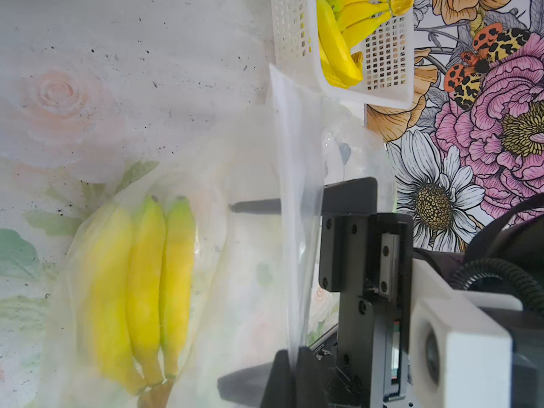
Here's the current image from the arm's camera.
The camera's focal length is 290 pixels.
Find the distance between the surface at [58, 203] and the camera. Reply in plain English.
Looks like 26.7 cm.

Any idea how far the surface at [122, 153] is from the surface at [436, 211]? Reply in plain English.
64.7 cm or so.

Given 10 cm, is the surface at [360, 182] nearer the camera than that? Reply YES or NO.
NO.

Can you see whether the surface at [438, 334] or the surface at [33, 400] is farther from the camera? Reply in plain English.
The surface at [33, 400], it's more distant.

How far off is the surface at [33, 400] from the surface at [478, 56]? Reply in plain English.
Just about 82.3 cm.

Compute the depth of the surface at [478, 56] in camera coordinates. Reply in plain English.
I'd estimate 55.9 cm.

